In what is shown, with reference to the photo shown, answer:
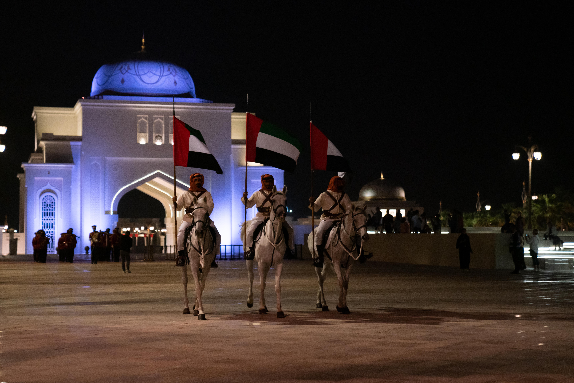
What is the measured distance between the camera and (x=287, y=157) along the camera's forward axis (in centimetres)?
1162

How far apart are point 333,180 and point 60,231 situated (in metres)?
29.6

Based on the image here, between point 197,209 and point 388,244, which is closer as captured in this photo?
point 197,209

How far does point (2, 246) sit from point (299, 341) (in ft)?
104

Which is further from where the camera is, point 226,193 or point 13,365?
point 226,193

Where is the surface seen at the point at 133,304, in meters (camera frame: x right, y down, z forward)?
(-2.32, 1.71, 11.48)

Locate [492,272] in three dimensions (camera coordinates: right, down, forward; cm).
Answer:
(545, 215, 2008)

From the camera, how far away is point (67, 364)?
618cm

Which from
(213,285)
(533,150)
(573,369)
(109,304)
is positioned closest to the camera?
(573,369)

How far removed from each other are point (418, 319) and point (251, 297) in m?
2.50

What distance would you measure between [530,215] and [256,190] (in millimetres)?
14506

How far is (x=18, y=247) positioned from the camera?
1484 inches

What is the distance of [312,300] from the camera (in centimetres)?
1214

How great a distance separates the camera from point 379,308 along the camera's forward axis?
10.6m

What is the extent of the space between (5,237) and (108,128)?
25.0ft

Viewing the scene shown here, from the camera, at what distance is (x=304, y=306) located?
36.4 ft

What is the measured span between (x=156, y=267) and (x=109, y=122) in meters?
17.0

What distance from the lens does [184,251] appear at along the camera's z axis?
9867 mm

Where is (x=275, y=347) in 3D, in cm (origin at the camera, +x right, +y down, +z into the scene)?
(-11, 144, 701)

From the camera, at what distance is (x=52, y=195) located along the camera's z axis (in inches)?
1500

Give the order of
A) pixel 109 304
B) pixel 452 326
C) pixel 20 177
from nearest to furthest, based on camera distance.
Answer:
pixel 452 326, pixel 109 304, pixel 20 177

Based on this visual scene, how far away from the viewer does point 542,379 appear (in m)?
5.48

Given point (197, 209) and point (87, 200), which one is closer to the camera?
point (197, 209)
